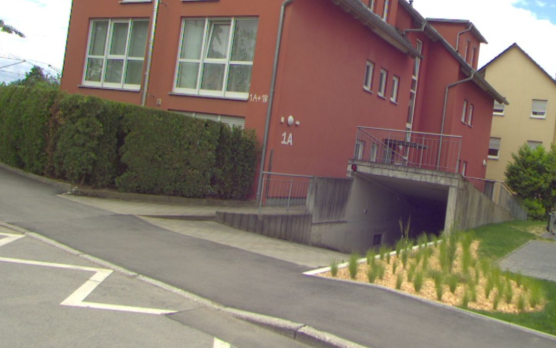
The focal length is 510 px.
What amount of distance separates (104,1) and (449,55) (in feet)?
45.0

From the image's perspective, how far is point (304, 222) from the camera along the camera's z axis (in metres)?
12.5

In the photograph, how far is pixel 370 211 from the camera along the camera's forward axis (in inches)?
615

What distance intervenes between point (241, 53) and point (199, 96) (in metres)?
1.71

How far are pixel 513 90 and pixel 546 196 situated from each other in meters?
8.19

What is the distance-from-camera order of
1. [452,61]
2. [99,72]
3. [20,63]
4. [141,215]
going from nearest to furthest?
1. [141,215]
2. [99,72]
3. [452,61]
4. [20,63]

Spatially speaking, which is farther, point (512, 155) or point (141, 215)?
point (512, 155)

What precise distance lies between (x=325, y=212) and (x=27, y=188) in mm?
6585

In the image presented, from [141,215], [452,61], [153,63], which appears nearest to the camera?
[141,215]

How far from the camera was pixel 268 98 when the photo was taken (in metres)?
13.7

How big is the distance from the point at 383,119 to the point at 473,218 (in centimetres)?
600

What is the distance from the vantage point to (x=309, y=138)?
14954 mm

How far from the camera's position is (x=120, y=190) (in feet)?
37.2

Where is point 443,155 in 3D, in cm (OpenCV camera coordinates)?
(721, -79, 2156)

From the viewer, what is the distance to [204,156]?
40.7 ft

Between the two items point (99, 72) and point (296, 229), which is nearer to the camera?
point (296, 229)

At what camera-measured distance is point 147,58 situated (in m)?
16.5

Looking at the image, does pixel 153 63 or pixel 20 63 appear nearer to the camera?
pixel 153 63

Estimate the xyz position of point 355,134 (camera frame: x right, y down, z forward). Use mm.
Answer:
(2638, -1287, 17226)

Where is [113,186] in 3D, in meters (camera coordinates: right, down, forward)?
(-3.52, 0.26, 11.84)

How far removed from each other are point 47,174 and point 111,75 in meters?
7.09

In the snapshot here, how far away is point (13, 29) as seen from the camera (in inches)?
1098

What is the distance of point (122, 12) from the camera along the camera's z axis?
56.5 feet
